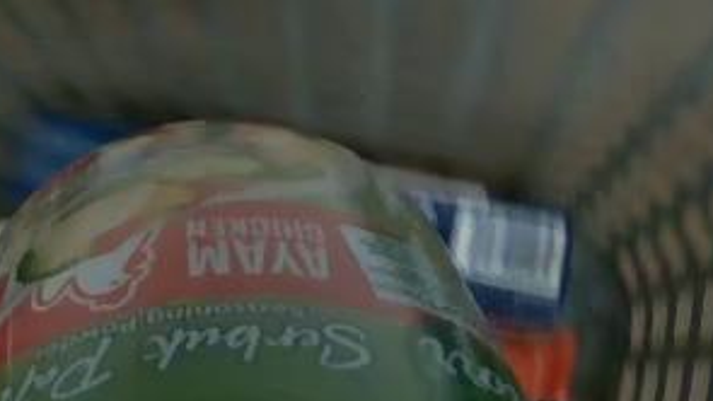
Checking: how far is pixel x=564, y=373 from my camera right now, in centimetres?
The camera is 39.4 centimetres from pixel x=564, y=373.
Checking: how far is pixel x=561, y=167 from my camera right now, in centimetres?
The camera is 37.1 centimetres from pixel x=561, y=167.
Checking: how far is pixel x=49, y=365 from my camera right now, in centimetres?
The camera is 6.2 centimetres from pixel x=49, y=365.
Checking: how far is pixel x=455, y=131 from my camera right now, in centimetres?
The camera is 36.7 centimetres from pixel x=455, y=131.
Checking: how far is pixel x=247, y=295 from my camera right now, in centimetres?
The camera is 6.7 centimetres from pixel x=247, y=295.
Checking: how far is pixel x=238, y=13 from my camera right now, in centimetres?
The camera is 31.5 centimetres from pixel x=238, y=13.
